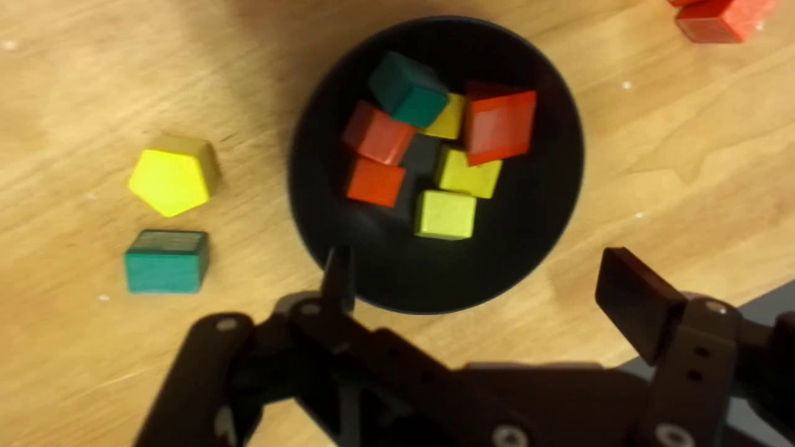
- Width of the green cube located at x=408, y=89 please. Give it in cm.
- 4.4 centimeters
- Guess how far the cubes located at x=471, y=174 is from the lens. Give it in cm.
- 29.6 centimeters
- In this picture, how far from the camera is the green block located at x=164, y=270? Give it in cm.
- 27.1 centimeters
